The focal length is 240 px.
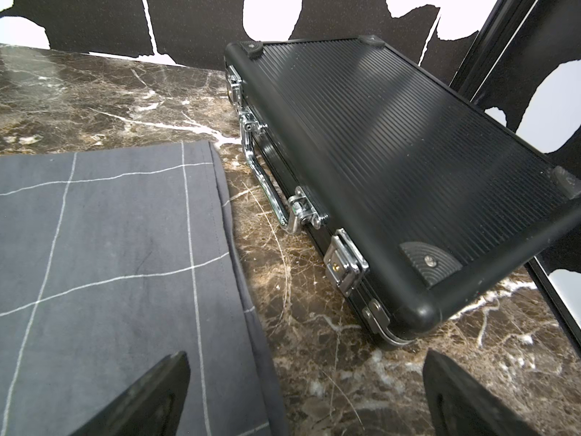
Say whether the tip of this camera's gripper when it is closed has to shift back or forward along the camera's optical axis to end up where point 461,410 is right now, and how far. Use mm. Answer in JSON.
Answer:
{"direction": "back", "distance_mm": 26}

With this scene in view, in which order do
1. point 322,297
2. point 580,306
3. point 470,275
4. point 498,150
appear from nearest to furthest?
1. point 470,275
2. point 322,297
3. point 498,150
4. point 580,306

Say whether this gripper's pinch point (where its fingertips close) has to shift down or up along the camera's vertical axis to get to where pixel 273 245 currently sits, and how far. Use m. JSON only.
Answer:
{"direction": "up", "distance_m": 0.032}

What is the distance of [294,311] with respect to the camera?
0.17 meters

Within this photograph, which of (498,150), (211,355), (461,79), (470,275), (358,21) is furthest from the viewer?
(461,79)

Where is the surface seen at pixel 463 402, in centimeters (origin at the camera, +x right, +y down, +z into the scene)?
(5.1, 5.0, 6.8)

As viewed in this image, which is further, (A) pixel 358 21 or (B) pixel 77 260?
(A) pixel 358 21

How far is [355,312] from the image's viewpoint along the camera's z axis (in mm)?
160

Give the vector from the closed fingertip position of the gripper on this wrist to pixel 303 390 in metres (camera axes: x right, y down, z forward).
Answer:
(0.002, 0.040, 0.043)

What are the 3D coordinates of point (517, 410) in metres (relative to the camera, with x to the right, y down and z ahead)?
(0.142, 0.112, 0.143)

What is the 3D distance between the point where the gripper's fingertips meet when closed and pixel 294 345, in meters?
0.06

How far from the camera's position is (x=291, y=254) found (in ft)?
0.62

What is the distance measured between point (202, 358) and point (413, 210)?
15.0cm

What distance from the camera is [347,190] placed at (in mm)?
153

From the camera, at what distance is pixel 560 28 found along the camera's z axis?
27.2 cm

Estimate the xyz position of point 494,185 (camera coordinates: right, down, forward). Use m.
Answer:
(0.147, -0.021, 0.168)

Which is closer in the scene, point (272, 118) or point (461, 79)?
point (272, 118)

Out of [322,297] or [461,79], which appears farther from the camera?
[461,79]

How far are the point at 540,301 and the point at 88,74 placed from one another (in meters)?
0.52

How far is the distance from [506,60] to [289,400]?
47.2 cm

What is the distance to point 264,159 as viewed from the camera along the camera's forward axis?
232mm

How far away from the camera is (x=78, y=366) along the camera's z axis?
0.14m

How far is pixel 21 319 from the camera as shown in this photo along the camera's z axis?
149mm

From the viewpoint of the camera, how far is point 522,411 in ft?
0.47

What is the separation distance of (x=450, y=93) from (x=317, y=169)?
19.1cm

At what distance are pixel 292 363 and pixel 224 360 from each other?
39 mm

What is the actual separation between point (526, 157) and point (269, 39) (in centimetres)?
33.3
